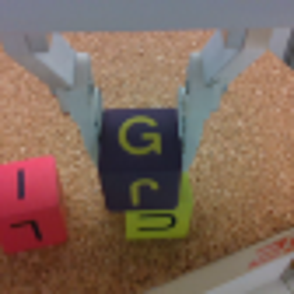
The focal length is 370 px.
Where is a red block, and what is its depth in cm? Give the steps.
Position in the image: (33, 215)
Edges: (33, 159), (33, 246)
Apparent size = 246 - 159 = 87 px
Real size: about 4.6 cm
Distance = focal length * real size / apparent size = 370 * 4.6 / 87 = 19.6 cm
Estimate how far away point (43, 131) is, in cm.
26.7
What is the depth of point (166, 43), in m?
0.348
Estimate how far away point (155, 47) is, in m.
0.343
